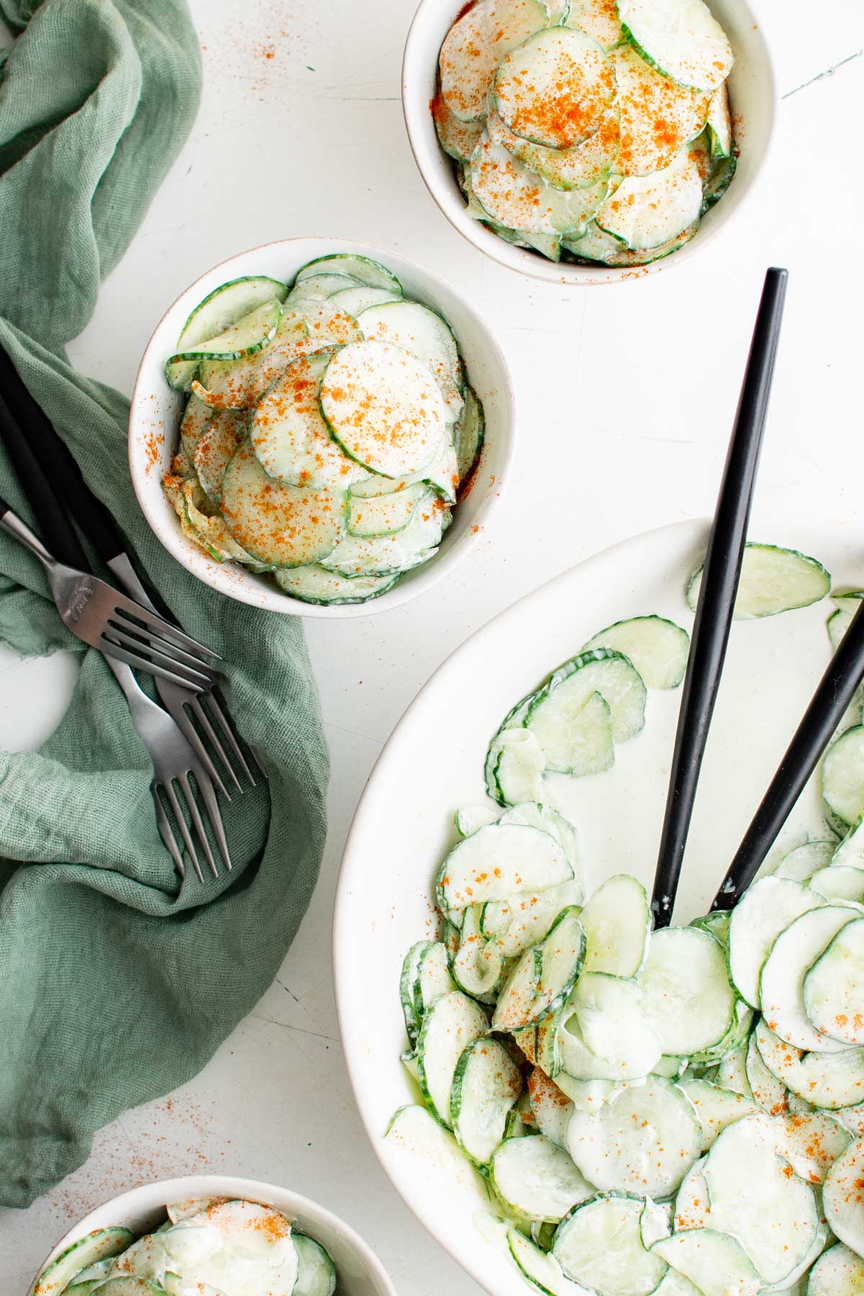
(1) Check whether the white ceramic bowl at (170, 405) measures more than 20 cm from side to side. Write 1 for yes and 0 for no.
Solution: 0
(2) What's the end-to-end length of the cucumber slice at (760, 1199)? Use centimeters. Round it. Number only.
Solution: 5
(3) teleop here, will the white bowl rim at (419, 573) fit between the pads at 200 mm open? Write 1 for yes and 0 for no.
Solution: 1
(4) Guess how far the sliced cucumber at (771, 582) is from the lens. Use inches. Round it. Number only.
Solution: 22
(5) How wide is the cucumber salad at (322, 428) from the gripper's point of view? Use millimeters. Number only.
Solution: 104
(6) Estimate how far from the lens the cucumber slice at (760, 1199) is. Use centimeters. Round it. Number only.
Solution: 52
